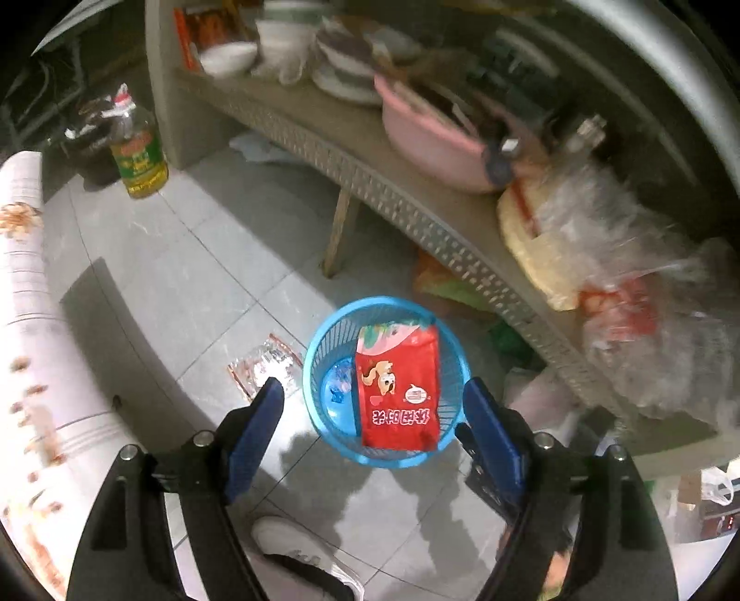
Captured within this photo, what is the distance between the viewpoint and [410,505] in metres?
0.501

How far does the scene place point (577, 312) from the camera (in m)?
0.330

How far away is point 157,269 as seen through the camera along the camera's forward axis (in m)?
0.562

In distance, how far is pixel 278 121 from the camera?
36.4 cm

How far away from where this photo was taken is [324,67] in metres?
0.365

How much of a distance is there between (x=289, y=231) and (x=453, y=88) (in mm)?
528

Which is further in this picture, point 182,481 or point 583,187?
point 583,187

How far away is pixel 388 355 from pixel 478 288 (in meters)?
0.183

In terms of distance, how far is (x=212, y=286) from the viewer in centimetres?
59.0

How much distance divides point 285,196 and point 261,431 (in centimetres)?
77.8

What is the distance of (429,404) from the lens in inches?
16.52

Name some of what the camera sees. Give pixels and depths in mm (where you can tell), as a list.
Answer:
- white shoe (296,548): 365 mm
- clear wrapper (266,370)

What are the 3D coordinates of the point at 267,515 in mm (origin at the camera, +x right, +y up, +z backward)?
(-200, -402, -425)

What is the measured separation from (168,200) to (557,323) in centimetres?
97.3

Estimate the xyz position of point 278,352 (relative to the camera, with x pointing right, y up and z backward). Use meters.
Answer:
(-0.192, -0.089, -0.575)

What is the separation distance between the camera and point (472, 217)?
34.8cm

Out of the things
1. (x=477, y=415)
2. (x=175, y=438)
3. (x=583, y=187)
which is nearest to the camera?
(x=477, y=415)

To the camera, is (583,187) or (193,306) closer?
(583,187)
